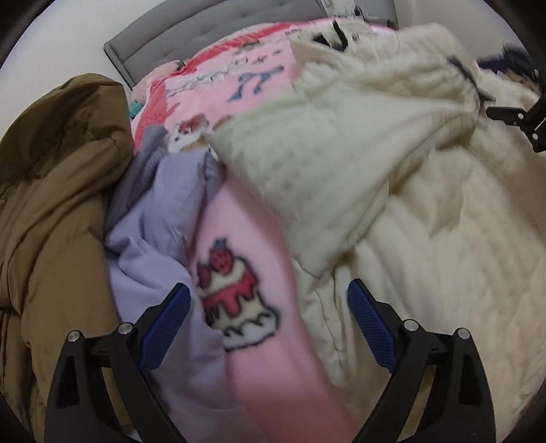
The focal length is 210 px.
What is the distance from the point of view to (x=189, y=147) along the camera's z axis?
32.9cm

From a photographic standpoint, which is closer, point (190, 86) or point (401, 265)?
point (401, 265)

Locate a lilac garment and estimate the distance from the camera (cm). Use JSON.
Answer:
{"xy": [154, 224], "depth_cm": 19.7}

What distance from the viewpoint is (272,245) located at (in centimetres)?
19.5

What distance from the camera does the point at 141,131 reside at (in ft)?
1.687

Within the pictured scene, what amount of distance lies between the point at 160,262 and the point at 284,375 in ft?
0.437

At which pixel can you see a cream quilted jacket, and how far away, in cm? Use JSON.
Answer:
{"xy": [427, 238], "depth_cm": 11.5}

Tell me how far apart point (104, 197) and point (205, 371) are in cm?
20.7

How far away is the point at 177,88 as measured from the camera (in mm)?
662

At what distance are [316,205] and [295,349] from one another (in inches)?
4.46

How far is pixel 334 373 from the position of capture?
10.9 centimetres

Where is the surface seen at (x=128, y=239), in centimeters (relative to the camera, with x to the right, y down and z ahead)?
(-13.8, 0.8, 16.8)

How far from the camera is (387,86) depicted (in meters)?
0.180

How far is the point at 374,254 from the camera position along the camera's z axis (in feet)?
0.400

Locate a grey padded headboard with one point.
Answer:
[190,37]

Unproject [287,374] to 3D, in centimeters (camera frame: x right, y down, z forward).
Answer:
(1.3, 11.6, 14.0)

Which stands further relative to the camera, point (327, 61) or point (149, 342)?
point (327, 61)

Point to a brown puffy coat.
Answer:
[57,190]

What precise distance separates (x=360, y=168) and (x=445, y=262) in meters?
0.090

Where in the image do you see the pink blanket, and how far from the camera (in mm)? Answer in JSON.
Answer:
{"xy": [259, 245], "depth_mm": 199}

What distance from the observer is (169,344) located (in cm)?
7.8
